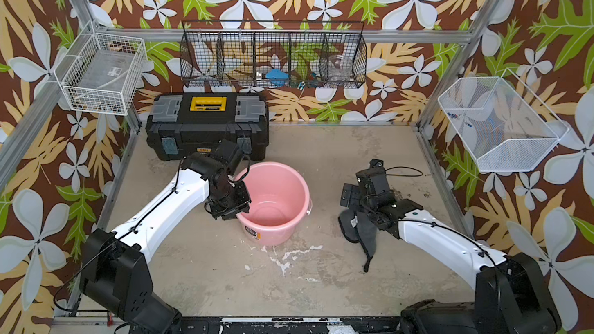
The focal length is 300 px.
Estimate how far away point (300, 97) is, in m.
1.17
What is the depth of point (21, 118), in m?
0.67
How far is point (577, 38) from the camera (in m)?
0.64
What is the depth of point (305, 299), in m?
0.82
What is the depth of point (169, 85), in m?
1.13
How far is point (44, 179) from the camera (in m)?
0.75
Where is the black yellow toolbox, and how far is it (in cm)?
(183, 126), 98.3 cm
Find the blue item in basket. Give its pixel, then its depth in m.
(277, 77), 0.962 m
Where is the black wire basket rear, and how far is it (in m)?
(255, 52), 0.990 m
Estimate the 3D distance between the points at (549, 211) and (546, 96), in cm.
27.0
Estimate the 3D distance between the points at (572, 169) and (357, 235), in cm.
50.6
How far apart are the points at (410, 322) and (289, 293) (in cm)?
29.9
